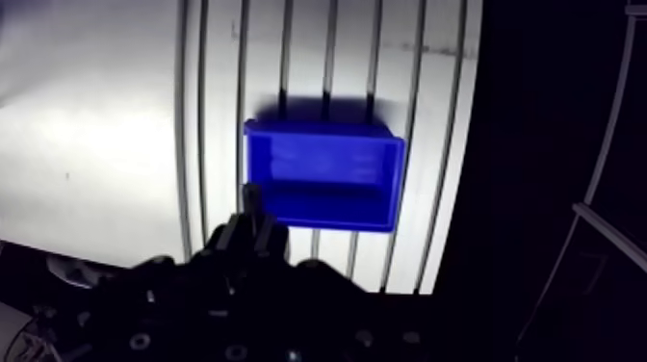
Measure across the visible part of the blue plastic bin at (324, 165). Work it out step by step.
Actual span ≈ 16.7 cm
Edge pixels: (249, 170), (400, 179)
Span in the image = √((400 − 249)² + (179 − 170)²) = 151 px
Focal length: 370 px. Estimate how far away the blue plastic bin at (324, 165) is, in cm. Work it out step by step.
Distance from the camera = focal length × actual span ÷ span in the image = 370 × 16.7 ÷ 151 = 40.9 cm
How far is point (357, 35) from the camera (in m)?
0.39
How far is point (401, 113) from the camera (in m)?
0.42
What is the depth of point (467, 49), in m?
0.39
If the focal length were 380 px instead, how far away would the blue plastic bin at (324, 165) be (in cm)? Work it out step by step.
Distance from the camera = focal length × actual span ÷ span in the image = 380 × 16.7 ÷ 151 = 42.0 cm
